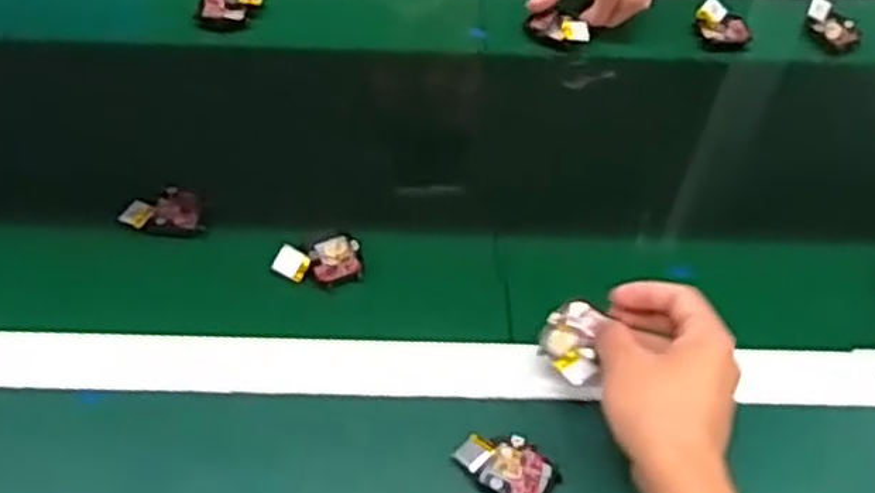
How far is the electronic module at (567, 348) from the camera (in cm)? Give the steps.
Endpoints: (576, 300), (576, 387)
Real size ≈ 5.3 cm
Apparent size = 387 - 300 = 87 px
Focal length ≈ 920 px
Depth = focal length × real size / apparent size = 920 × 5.3 / 87 = 56.0 cm
